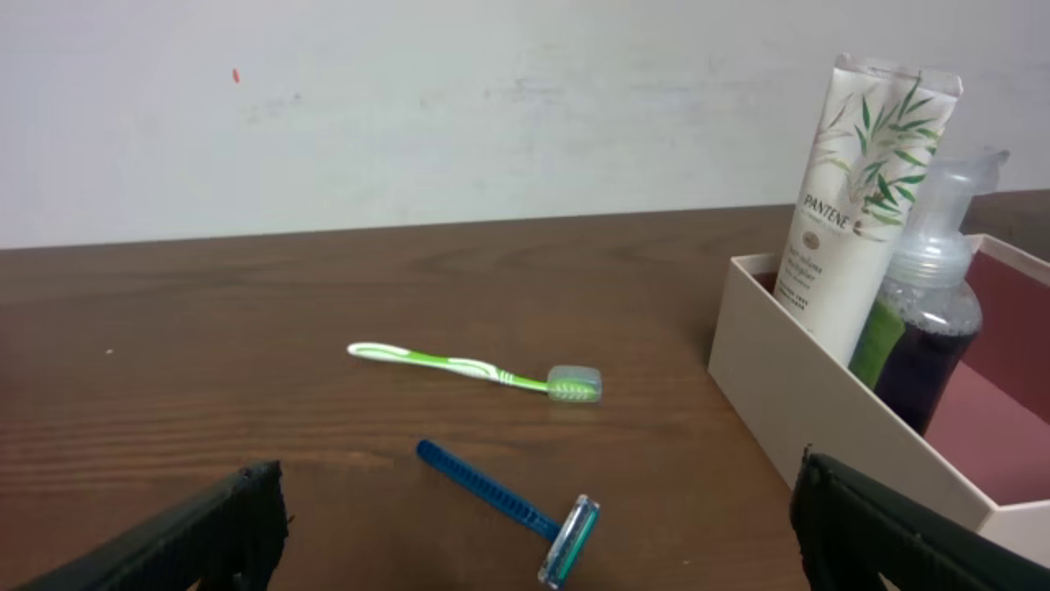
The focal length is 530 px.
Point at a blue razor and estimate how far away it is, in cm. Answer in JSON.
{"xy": [566, 536], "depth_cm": 25.8}
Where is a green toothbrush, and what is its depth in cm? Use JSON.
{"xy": [575, 383], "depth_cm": 35.5}
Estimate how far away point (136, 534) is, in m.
0.067
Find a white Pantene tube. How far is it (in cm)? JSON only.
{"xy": [891, 100], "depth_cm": 23.4}
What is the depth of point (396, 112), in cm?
54.2
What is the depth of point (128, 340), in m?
0.420
